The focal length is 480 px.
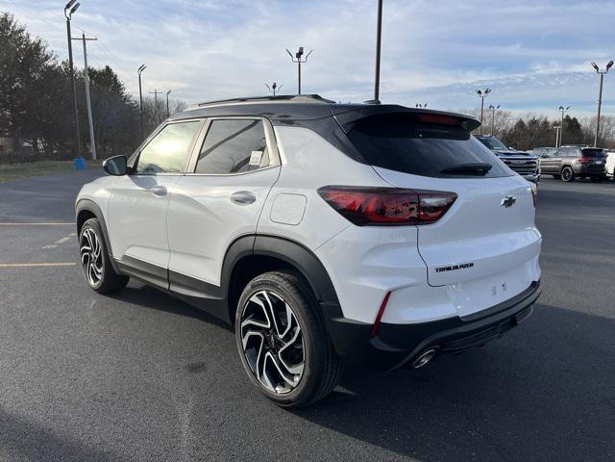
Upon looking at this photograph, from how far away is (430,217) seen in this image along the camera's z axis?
2.42m

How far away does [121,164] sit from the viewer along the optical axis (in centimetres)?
428

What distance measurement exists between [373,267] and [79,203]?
3.80m

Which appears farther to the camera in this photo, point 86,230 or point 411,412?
point 86,230

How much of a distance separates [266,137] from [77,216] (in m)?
3.08

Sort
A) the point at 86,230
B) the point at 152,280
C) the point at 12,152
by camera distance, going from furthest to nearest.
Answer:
the point at 12,152 → the point at 86,230 → the point at 152,280

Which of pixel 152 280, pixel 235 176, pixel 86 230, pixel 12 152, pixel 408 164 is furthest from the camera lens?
pixel 12 152

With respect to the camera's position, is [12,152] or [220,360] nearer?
[220,360]

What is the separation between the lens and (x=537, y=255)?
3223 millimetres

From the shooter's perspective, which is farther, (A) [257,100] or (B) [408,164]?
(A) [257,100]

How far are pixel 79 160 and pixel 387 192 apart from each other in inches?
1180

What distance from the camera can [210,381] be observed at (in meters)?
3.19

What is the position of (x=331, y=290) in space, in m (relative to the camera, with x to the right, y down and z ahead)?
(0.12, 0.31, 2.48)

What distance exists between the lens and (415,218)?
2.39m

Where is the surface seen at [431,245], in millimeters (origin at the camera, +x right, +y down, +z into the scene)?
(628, 75, 2414)

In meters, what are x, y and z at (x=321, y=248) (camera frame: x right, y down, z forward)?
(0.07, 0.09, 2.49)

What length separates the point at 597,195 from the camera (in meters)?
16.2

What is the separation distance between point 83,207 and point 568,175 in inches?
958

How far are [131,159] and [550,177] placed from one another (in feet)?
91.7

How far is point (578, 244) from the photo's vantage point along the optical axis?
782 centimetres

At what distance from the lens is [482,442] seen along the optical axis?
2.56 m

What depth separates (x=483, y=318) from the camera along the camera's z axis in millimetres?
2615

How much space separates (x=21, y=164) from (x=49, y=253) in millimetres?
34012
